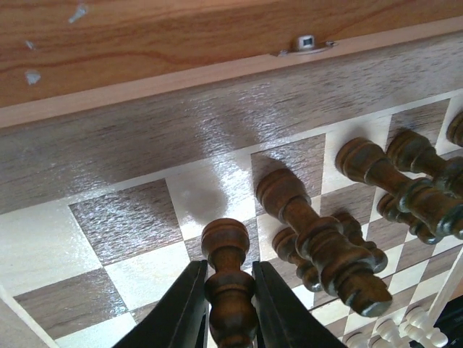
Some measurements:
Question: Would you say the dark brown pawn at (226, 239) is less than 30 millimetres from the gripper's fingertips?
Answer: yes

